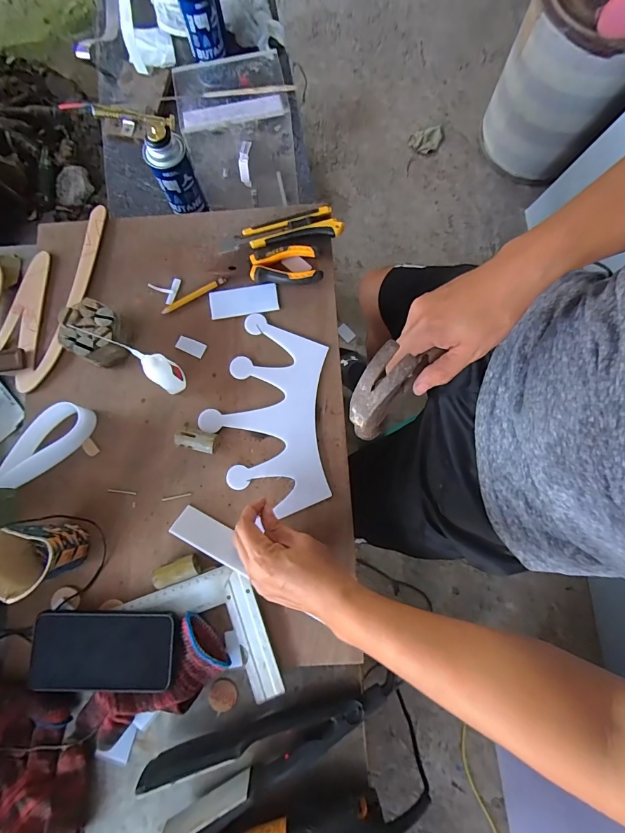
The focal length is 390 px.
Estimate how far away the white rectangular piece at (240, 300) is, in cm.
53.5
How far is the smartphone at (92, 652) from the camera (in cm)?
44.2
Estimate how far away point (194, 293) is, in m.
0.53
